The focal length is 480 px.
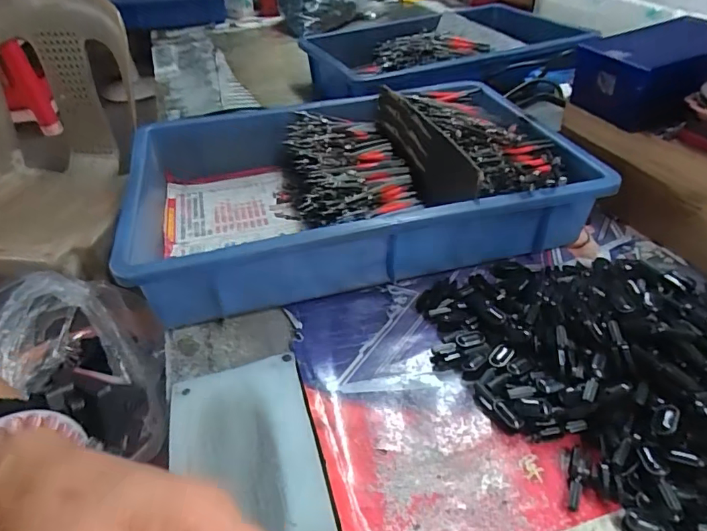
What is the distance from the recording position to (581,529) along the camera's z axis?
27.9 centimetres

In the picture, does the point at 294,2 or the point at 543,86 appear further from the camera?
the point at 294,2

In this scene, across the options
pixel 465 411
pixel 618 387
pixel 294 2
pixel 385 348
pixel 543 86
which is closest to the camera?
pixel 618 387

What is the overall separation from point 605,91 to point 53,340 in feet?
2.082

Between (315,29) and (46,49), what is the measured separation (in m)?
0.624

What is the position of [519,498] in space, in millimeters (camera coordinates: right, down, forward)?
(101, 141, 293)

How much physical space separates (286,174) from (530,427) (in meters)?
0.421

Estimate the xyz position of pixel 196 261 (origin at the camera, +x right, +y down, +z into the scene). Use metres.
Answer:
(-0.117, -0.003, 0.361)

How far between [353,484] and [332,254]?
17.4 centimetres

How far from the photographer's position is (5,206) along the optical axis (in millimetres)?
1204

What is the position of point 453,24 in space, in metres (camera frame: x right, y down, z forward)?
(0.181, -0.437, 0.875)

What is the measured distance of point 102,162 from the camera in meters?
1.236

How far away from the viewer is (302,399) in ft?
1.132

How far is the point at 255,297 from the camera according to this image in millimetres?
406

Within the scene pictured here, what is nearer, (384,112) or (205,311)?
(205,311)

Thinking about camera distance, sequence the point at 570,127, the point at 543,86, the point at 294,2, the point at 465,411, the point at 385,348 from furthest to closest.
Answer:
the point at 294,2, the point at 543,86, the point at 570,127, the point at 385,348, the point at 465,411

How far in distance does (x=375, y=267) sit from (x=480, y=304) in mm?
98

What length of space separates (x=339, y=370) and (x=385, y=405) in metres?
0.047

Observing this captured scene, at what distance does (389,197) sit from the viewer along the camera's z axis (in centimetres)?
47.1

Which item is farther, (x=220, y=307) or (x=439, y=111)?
(x=439, y=111)

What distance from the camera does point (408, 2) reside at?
1.366 meters

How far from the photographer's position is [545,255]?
18.74 inches

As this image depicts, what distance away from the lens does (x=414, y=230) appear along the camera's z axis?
0.401 m
